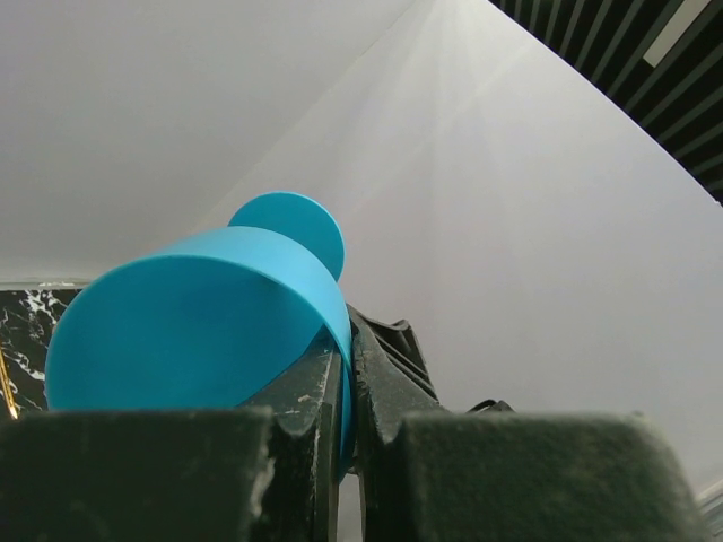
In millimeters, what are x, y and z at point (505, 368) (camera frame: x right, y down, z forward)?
(277, 173, 803)

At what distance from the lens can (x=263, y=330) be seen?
0.558ft

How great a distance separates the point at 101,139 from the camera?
2.259ft

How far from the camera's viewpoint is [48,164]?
656 mm

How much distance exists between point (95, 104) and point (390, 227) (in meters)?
0.529

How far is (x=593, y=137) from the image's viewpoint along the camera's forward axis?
747 millimetres

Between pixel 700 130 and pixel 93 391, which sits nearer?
pixel 93 391

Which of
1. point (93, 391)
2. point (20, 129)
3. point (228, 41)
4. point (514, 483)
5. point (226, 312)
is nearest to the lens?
point (514, 483)

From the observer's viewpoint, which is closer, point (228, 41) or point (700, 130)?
point (228, 41)

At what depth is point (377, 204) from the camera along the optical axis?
881 mm

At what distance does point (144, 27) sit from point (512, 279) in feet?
2.292

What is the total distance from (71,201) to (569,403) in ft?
3.040

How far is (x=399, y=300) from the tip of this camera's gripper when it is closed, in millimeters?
722

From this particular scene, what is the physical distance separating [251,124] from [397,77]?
0.307 m

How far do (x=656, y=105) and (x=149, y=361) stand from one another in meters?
3.323

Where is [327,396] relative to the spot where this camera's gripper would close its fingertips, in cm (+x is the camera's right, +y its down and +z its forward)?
(-0.3, 0.4, -6.6)

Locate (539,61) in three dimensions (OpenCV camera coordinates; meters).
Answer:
(0.333, -0.380, 0.782)

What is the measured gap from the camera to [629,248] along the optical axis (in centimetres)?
73.3

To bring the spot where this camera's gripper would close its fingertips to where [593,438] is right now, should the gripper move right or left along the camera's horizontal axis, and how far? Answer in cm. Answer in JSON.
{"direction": "right", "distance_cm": 1.9}

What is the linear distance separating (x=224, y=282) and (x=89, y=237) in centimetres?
81.2

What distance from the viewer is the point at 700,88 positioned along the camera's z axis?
7.318 feet

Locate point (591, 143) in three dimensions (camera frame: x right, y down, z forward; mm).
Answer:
(406, -222, 748)

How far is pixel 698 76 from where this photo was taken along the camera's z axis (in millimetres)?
2176

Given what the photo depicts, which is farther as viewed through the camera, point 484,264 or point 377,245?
point 377,245

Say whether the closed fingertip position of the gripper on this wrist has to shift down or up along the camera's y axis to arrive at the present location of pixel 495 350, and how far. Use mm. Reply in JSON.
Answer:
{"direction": "down", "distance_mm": 122}

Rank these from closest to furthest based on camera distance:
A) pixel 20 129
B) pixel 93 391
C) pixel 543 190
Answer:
pixel 93 391, pixel 20 129, pixel 543 190

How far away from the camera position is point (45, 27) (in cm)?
51.8
